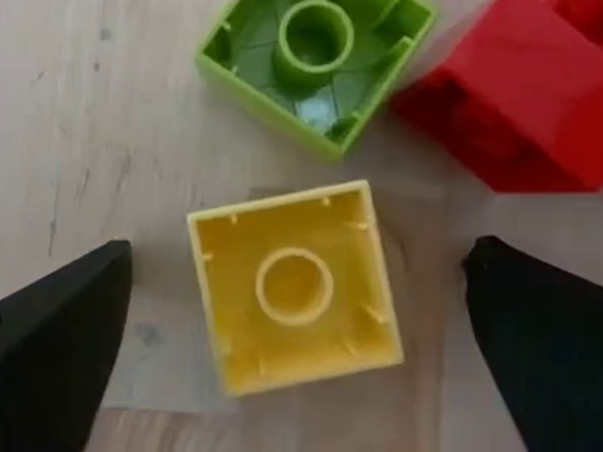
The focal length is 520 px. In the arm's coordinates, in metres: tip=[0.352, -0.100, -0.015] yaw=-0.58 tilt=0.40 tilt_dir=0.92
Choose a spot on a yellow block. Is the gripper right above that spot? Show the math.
Yellow block: at (294, 284)
Where the gripper would land: (296, 258)
Gap right in the image: about -0.003 m
Gap up in the image: about -0.002 m
Image right, in the arm's axes = (cos(yaw), sin(yaw)) = (cos(-0.58), sin(-0.58)) = (0.836, -0.548)
Image up, in the arm's axes = (-sin(yaw), cos(yaw)) = (0.548, 0.836)
Move = gap right * image right + gap up * image up = -0.003 * (0.836, -0.548) + (-0.002) * (0.548, 0.836) = (-0.004, 0.000) m
New position = tip + move = (0.352, -0.100) + (-0.004, 0.000) = (0.348, -0.100) m
Distance to move = sqrt((-0.004)^2 + 0.000^2) = 0.004 m
Lined up (within 0.02 m)? 0.004 < 0.02, so yes
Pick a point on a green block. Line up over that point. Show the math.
Green block: at (316, 37)
Where the gripper would land: (296, 258)
Gap right in the image: about 0.002 m
Gap up in the image: about 0.043 m
Image right, in the arm's axes = (cos(yaw), sin(yaw)) = (cos(-0.58), sin(-0.58)) = (0.836, -0.548)
Image up, in the arm's axes = (-sin(yaw), cos(yaw)) = (0.548, 0.836)
Move = gap right * image right + gap up * image up = 0.002 * (0.836, -0.548) + 0.043 * (0.548, 0.836) = (0.025, 0.035) m
New position = tip + move = (0.352, -0.100) + (0.025, 0.035) = (0.377, -0.065) m
Distance to move = sqrt(0.025^2 + 0.035^2) = 0.043 m
Lined up to begin with (within 0.02 m)? 0.043 >= 0.02, so no
